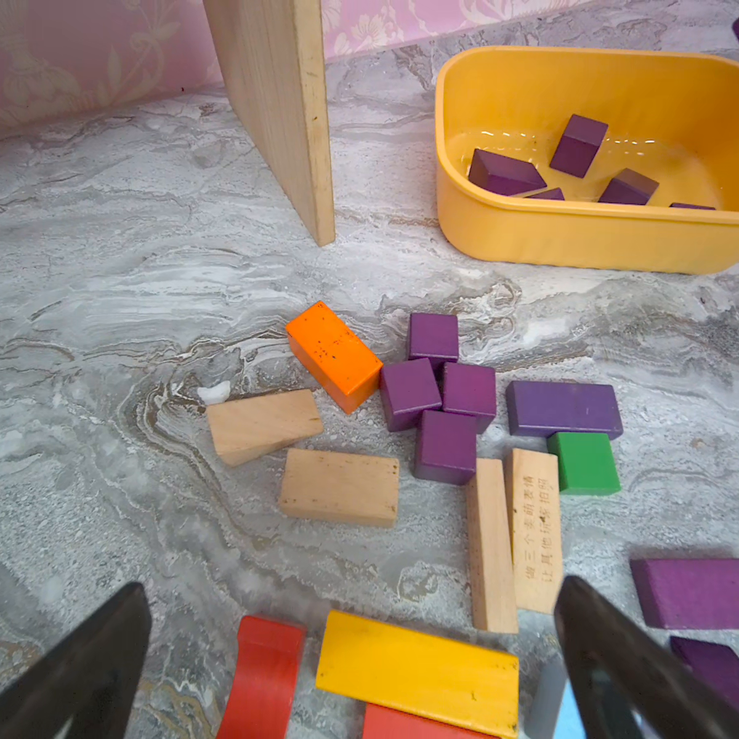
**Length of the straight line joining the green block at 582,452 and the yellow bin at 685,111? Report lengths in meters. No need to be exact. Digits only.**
0.30

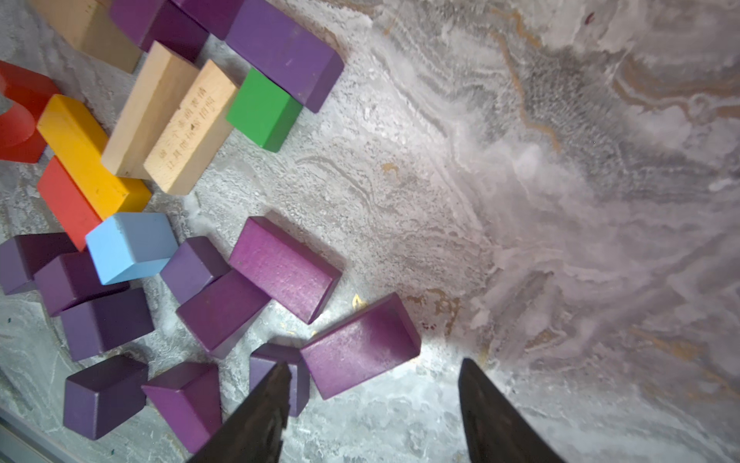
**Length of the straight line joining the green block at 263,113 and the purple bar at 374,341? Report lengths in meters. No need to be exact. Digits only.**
0.13

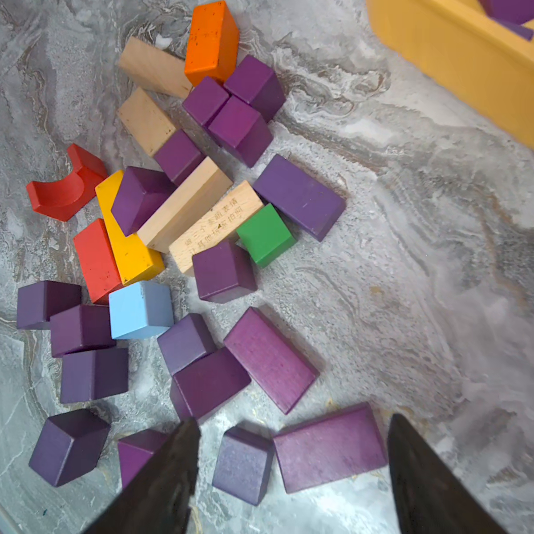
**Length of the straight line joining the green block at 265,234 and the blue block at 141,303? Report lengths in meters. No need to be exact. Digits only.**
0.09

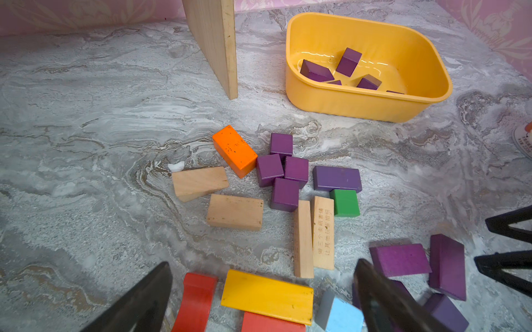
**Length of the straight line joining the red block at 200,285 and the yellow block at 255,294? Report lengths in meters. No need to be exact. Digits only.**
0.05

